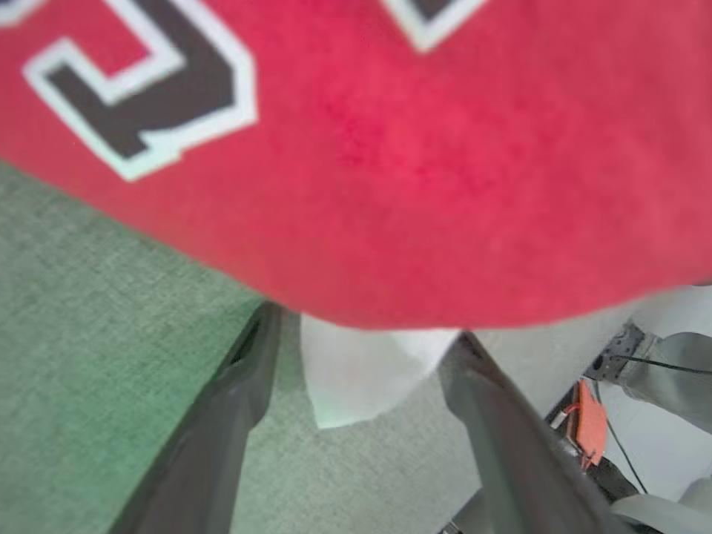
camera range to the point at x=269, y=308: 10.0 cm
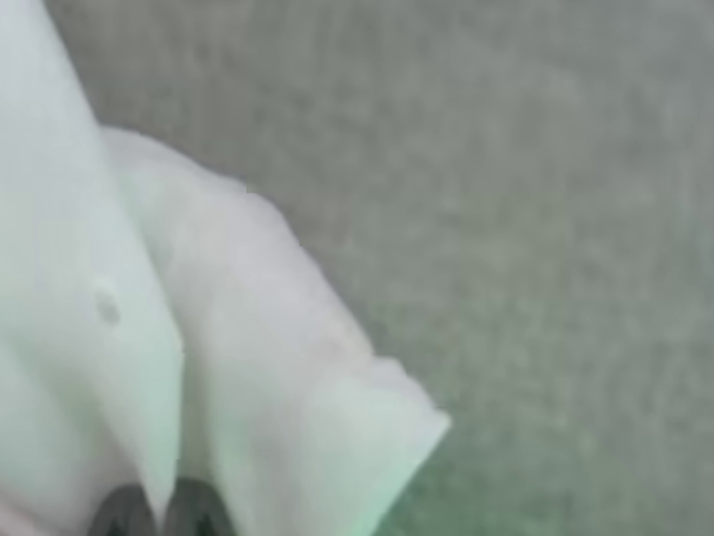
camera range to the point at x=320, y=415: 10.6 cm
